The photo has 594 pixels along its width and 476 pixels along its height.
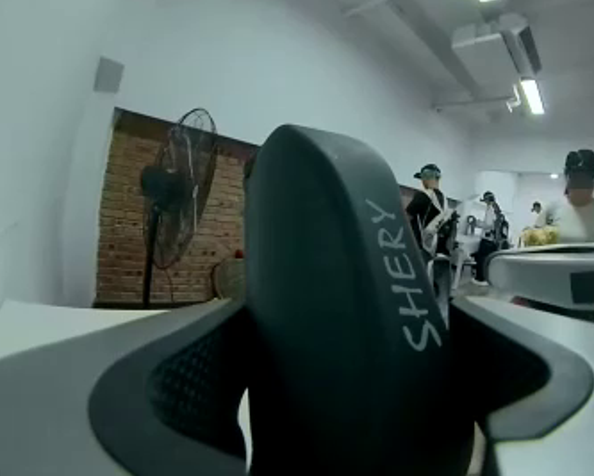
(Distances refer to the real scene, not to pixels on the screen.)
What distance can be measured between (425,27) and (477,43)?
0.80 meters

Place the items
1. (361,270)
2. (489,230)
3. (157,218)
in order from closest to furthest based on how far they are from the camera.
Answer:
1. (361,270)
2. (157,218)
3. (489,230)

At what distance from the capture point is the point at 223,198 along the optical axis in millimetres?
2134

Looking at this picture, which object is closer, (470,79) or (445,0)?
(445,0)

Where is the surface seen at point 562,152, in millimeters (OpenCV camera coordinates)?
(4513, -1246, 3085)

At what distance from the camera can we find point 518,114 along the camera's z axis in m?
3.61

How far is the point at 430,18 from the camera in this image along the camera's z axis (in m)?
2.00

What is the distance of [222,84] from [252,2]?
0.74 metres

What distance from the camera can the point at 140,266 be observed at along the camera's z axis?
6.247 feet

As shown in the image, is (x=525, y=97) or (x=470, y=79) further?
(x=470, y=79)

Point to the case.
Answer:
[336,261]

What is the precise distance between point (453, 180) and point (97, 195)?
5.03m

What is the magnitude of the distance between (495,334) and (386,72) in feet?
11.14

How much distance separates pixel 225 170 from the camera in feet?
6.82

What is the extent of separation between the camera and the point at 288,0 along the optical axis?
1.75 m

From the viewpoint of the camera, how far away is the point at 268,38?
5.867 feet

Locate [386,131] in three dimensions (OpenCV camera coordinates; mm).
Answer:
(1051, -1263, 2897)

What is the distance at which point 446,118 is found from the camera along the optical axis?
12.240 ft
